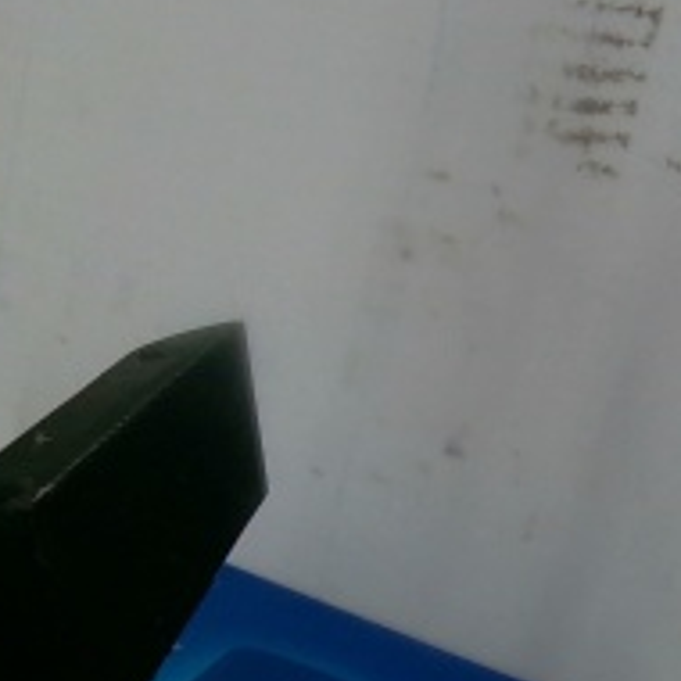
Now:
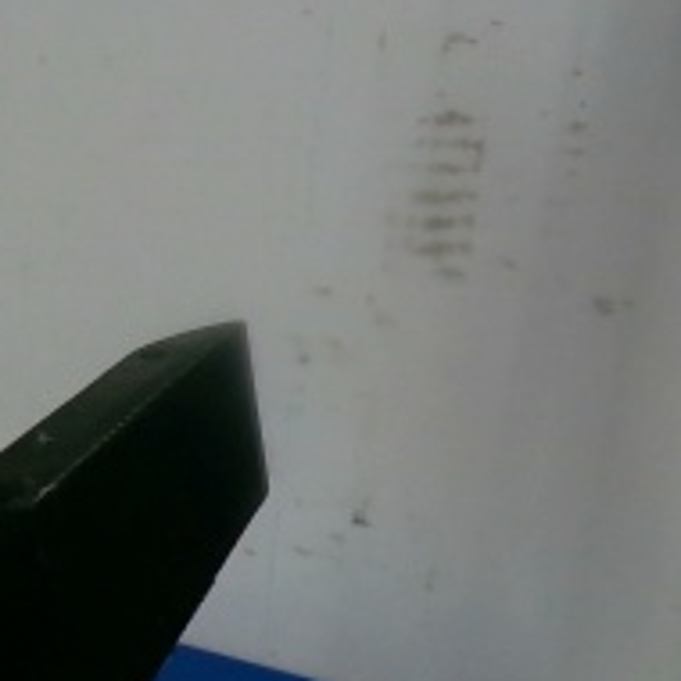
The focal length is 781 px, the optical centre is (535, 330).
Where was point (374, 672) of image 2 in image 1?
[450, 623]
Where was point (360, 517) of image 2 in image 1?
[453, 447]
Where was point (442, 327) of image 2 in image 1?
[581, 234]
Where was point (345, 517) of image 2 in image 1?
[436, 445]
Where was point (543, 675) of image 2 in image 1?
[649, 652]
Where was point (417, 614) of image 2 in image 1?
[508, 565]
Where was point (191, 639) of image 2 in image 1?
[240, 560]
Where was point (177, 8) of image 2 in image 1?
out of view
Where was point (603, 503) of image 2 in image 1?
out of view
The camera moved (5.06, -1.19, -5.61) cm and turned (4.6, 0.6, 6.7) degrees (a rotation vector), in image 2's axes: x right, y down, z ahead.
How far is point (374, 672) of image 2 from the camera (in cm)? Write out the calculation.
Same point in image 1: (450, 623)
Lens distortion: small
Without the rotation = (450, 623) rotated by (-4.6, -0.6, -6.7) degrees = (478, 706)
Parallax in x = 478 - 374 = 104 px
Pixels from centre = 478 - 535 = -57 px
Depth = (focal length · move right - pixels from centre · move ahead) / parallax = (781 · 5.06 - (-57) · (-5.61)) / 104 = (3951.86 - 319.77) / 104 = 3632.09 / 104 = 34.9 cm
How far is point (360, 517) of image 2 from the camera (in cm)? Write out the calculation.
Same point in image 1: (453, 447)
Lens distortion: small
Without the rotation = (453, 447) rotated by (-4.6, -0.6, -6.7) degrees = (462, 522)
Parallax in x = 462 - 360 = 102 px
Pixels from centre = 462 - 535 = -73 px
Depth = (focal length · move right - pixels from centre · move ahead) / parallax = (781 · 5.06 - (-73) · (-5.61)) / 102 = (3951.86 - 409.53) / 102 = 3542.33 / 102 = 34.7 cm
